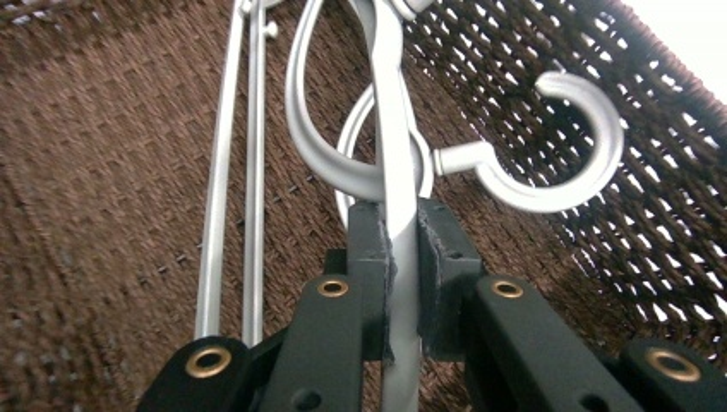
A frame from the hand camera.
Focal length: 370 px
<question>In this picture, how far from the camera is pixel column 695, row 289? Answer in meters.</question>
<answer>0.171</answer>
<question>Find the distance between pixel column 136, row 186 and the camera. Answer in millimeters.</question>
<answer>218</answer>
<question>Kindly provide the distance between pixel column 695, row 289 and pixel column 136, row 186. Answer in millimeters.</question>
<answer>295</answer>
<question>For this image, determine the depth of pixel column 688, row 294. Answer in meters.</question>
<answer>0.175</answer>
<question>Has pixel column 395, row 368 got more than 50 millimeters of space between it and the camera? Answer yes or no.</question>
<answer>yes</answer>
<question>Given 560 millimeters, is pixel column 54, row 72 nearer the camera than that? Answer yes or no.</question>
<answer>yes</answer>
